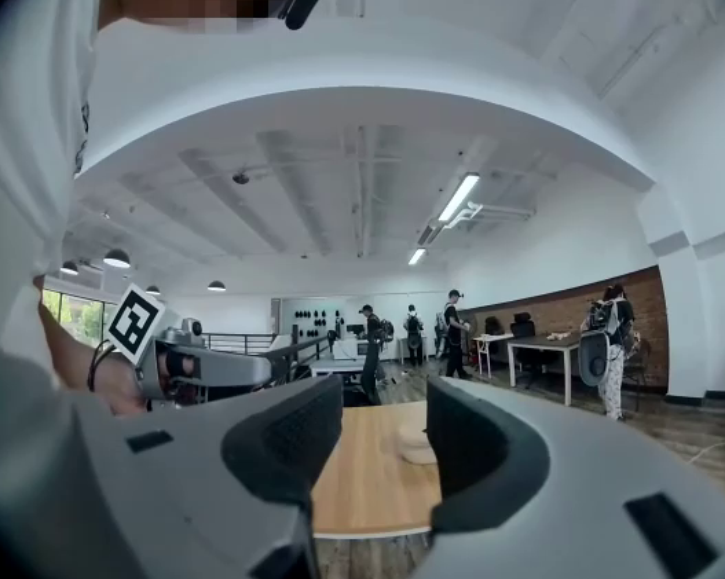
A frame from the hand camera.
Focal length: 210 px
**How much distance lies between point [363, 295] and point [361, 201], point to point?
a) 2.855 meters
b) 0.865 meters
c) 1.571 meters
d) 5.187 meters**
a

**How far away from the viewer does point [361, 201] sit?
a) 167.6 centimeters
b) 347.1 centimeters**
b

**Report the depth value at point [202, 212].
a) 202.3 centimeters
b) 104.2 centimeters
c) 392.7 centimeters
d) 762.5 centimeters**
c

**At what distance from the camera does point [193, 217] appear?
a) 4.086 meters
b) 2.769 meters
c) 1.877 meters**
a

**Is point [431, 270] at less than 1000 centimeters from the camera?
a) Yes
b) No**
a

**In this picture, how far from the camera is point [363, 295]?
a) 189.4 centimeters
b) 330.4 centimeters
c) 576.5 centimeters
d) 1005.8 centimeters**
c

